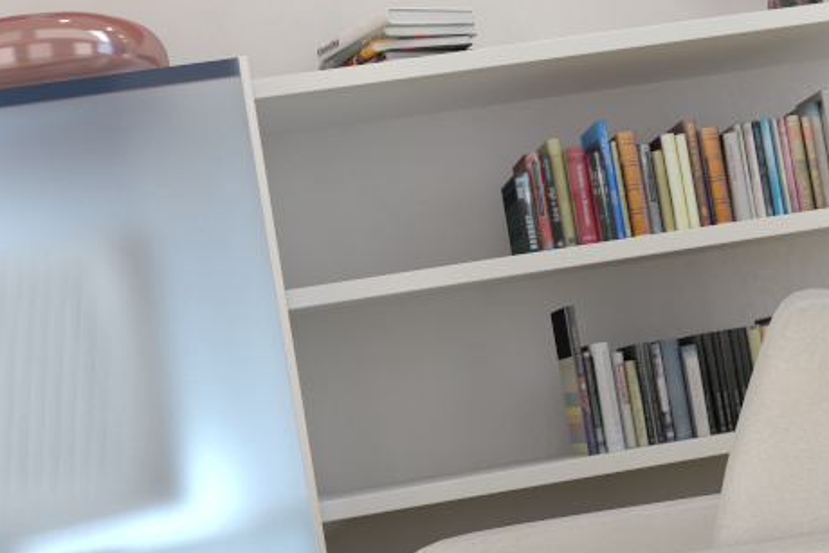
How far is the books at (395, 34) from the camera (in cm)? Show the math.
Endpoints: (316, 50), (474, 27)
Physical span ≈ 37.5 cm
Span in the image = √((474 − 316)² + (50 − 27)²) = 160 px
Focal length ≈ 1600 px
Distance = focal length × physical span / span in the image = 1600 × 37.5 / 160 = 375.0 cm
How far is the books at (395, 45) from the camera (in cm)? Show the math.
Endpoints: (327, 53), (475, 33)
Physical span ≈ 34.9 cm
Span in the image = √((475 − 327)² + (53 − 33)²) = 149 px
Distance = focal length × physical span / span in the image = 1600 × 34.9 / 149 = 374.8 cm
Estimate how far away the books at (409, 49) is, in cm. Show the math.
Endpoints: (351, 57), (472, 39)
Physical span ≈ 28.5 cm
Span in the image = √((472 − 351)² + (57 − 39)²) = 122 px
Distance = focal length × physical span / span in the image = 1600 × 28.5 / 122 = 373.8 cm
